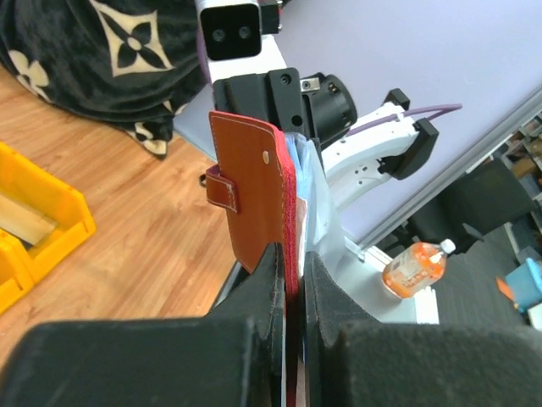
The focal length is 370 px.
> Does the spot at pixel x=57, y=121 lie farther from the camera than the spot at pixel x=278, y=120?
(A) Yes
(B) No
(A) Yes
> So how far away from us is the spot at pixel x=58, y=138 in this picture?
(A) 225 mm
(B) 695 mm
(C) 396 mm
(B) 695 mm
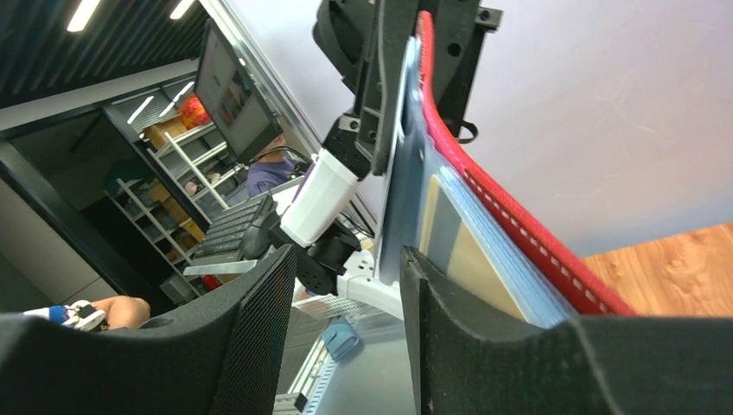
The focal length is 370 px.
> Does the spot at pixel x=399, y=331 lie farther from the camera than the spot at pixel x=481, y=224?
(A) No
(B) Yes
(B) Yes
> So how far away from us is the spot at pixel x=128, y=258 in this picture?
(A) 860 mm
(B) 399 mm
(C) 3997 mm
(D) 1854 mm
(C) 3997 mm
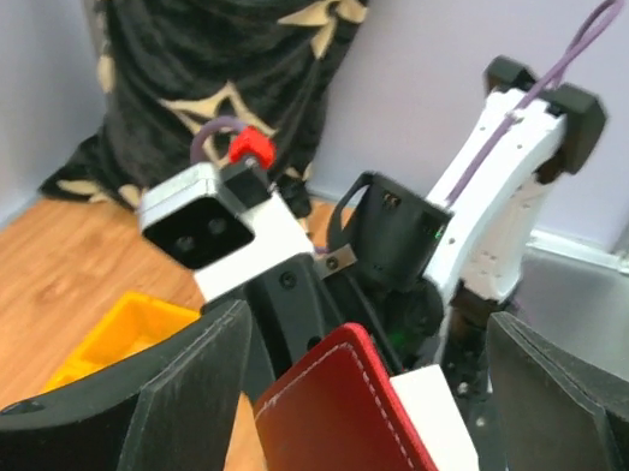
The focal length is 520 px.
> Does the spot at pixel x=301, y=379 lie farther from the camera than the spot at pixel x=241, y=252?
(A) No
(B) Yes
(A) No
> So how far away from us is the spot at pixel x=279, y=45 in this picture?
(A) 699 mm
(B) 1895 mm
(C) 1151 mm
(A) 699 mm
